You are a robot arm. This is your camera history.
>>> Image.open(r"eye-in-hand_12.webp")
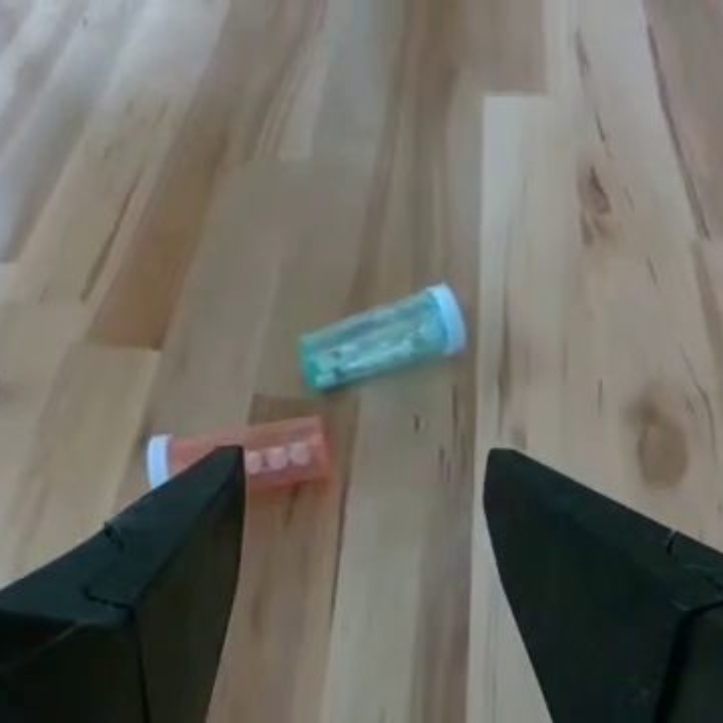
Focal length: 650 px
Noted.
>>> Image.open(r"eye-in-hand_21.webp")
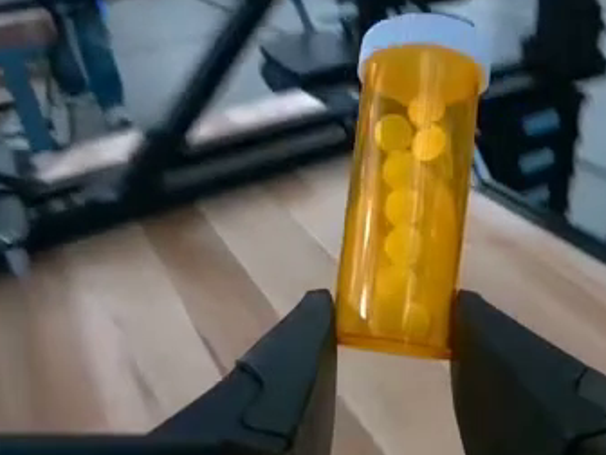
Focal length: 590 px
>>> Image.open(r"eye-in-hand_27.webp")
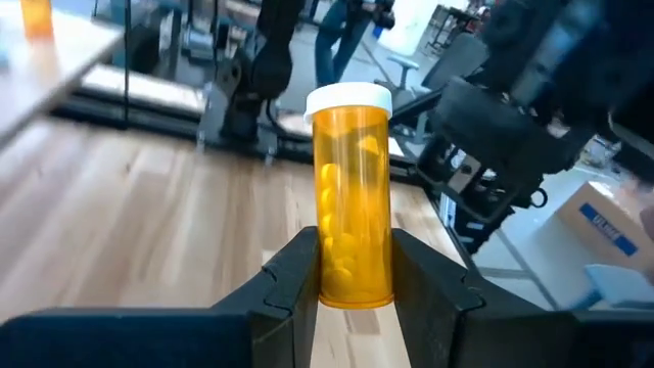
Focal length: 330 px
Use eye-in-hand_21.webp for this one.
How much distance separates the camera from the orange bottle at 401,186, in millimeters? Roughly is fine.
The estimated depth of the orange bottle at 401,186 from the camera is 101 mm.
